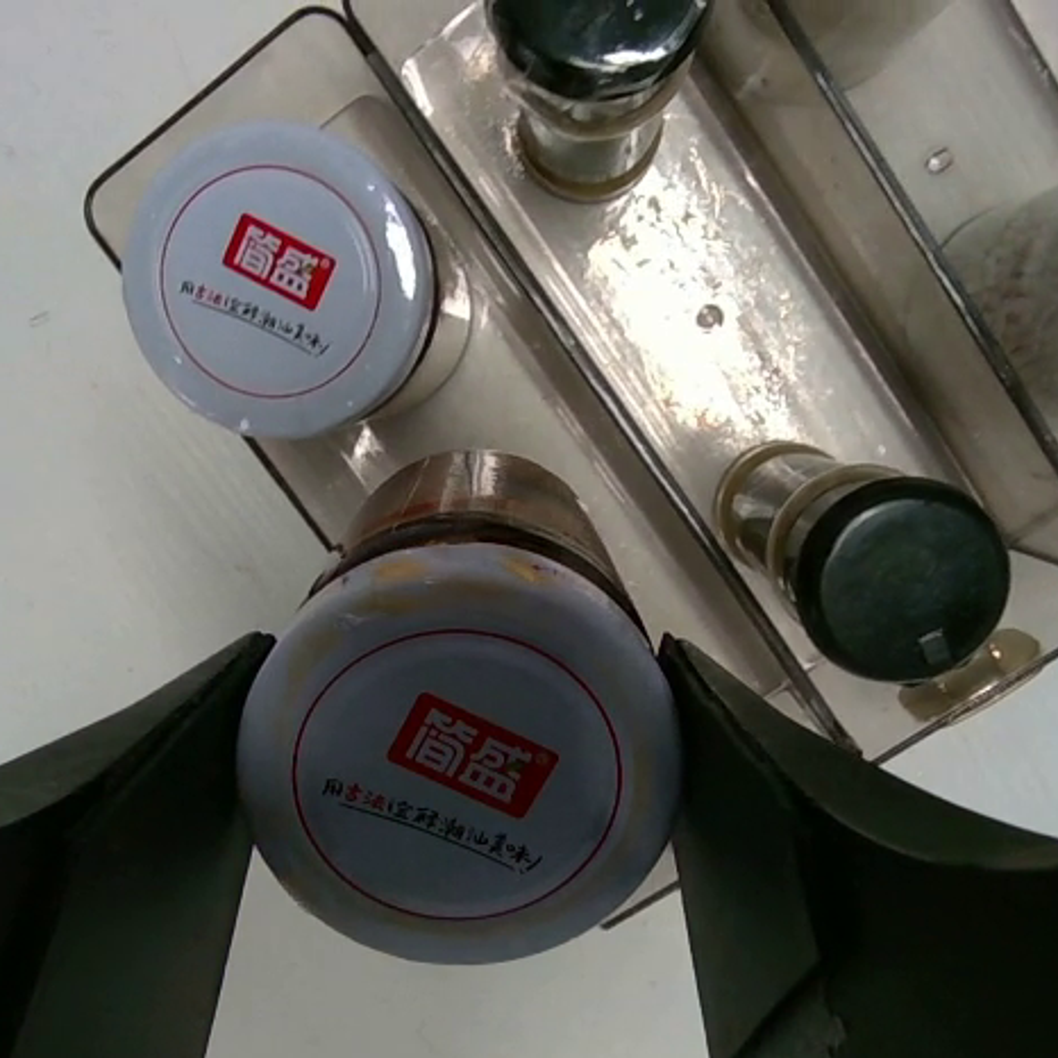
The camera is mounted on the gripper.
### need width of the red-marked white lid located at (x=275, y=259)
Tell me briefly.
The width of the red-marked white lid located at (x=275, y=259) is 61 mm.

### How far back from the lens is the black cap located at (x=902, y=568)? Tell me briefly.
The distance from the camera to the black cap located at (x=902, y=568) is 170 mm.

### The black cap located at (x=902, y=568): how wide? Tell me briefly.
The breadth of the black cap located at (x=902, y=568) is about 40 mm.

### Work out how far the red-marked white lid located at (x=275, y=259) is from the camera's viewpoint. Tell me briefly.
The range from the camera to the red-marked white lid located at (x=275, y=259) is 173 mm.

